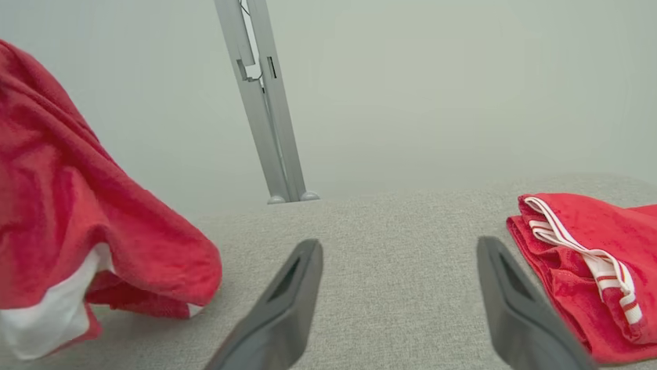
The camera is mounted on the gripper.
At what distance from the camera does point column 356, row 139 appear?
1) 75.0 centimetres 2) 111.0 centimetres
1
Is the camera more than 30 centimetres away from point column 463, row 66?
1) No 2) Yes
2
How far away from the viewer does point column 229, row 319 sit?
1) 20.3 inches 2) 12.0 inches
2
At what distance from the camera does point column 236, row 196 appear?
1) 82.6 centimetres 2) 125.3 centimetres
1
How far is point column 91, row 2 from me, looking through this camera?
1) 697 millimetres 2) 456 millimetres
1
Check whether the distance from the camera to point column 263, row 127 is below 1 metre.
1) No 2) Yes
2
